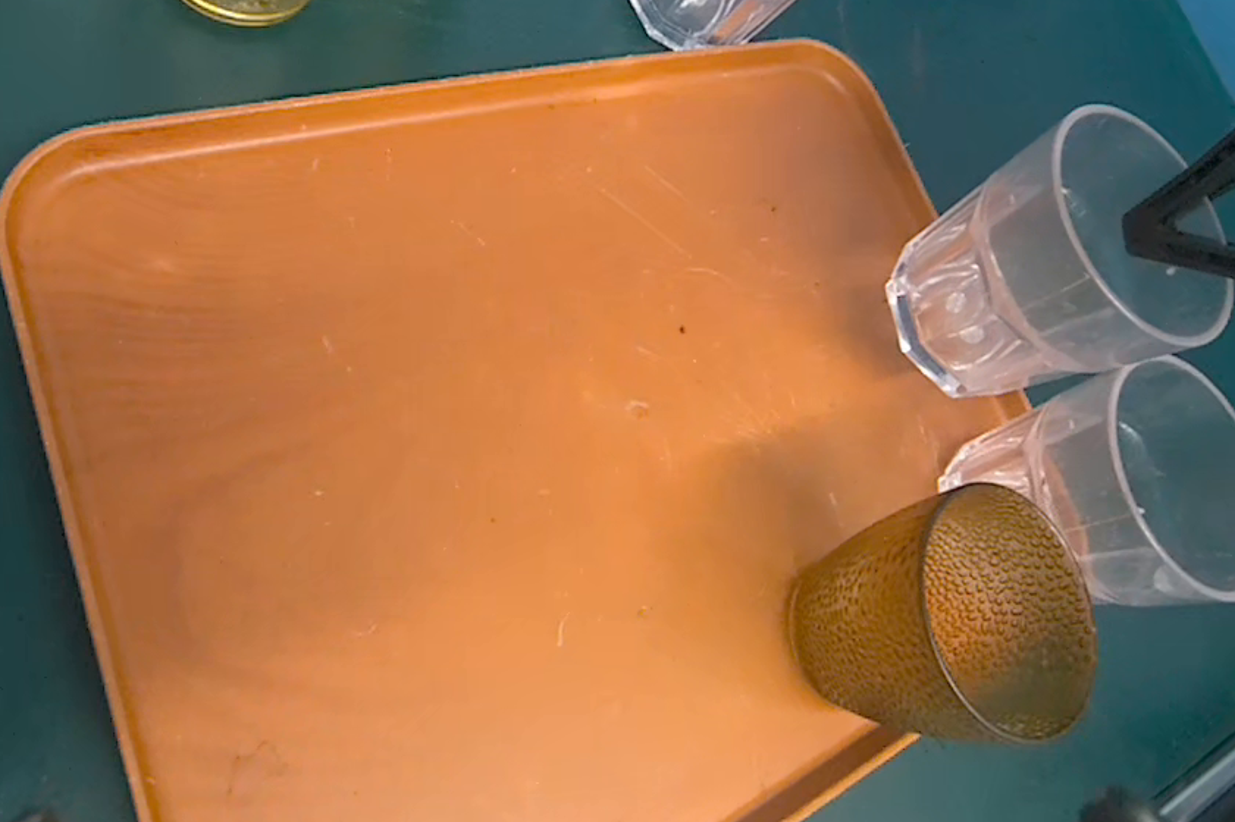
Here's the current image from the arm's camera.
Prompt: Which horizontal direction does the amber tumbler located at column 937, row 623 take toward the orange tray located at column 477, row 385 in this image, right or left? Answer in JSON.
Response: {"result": "left"}

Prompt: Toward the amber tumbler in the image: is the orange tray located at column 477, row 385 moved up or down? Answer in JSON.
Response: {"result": "down"}

